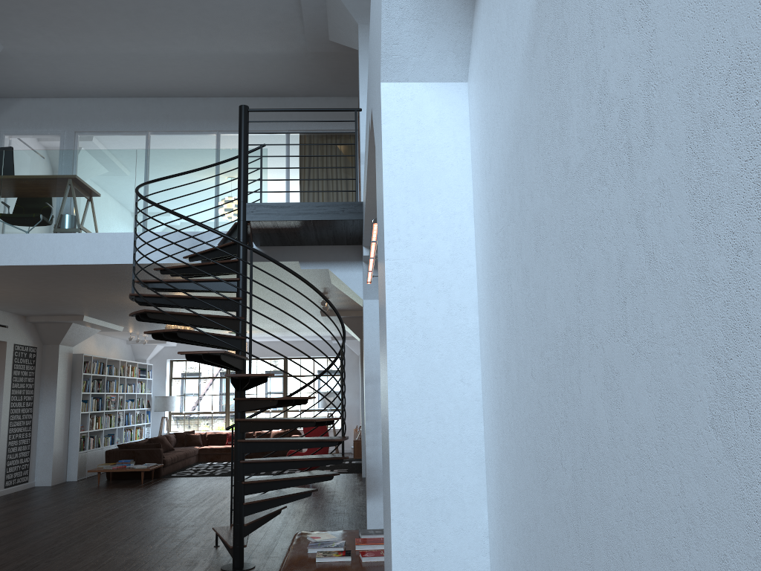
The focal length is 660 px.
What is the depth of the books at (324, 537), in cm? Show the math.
Opposite edges: (306, 538), (336, 536)
True size ≈ 22.0 cm
Apparent size = sqrt((336 - 306)^2 + (538 - 536)^2) = 30 px
Distance = focal length * true size / apparent size = 660 * 22.0 / 30 = 484.0 cm
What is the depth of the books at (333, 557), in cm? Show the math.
Opposite edges: (316, 556), (350, 556)
True size ≈ 22.4 cm
Apparent size = 350 - 316 = 34 px
Distance = focal length * true size / apparent size = 660 * 22.4 / 34 = 434.8 cm
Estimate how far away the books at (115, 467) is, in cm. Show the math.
Opposite edges: (103, 467), (126, 467)
True size ≈ 42.3 cm
Apparent size = 126 - 103 = 23 px
Distance = focal length * true size / apparent size = 660 * 42.3 / 23 = 1213.8 cm
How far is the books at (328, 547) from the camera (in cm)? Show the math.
Opposite edges: (307, 548), (345, 545)
True size ≈ 25.8 cm
Apparent size = sqrt((345 - 307)^2 + (548 - 545)^2) = 38 px
Distance = focal length * true size / apparent size = 660 * 25.8 / 38 = 448.1 cm
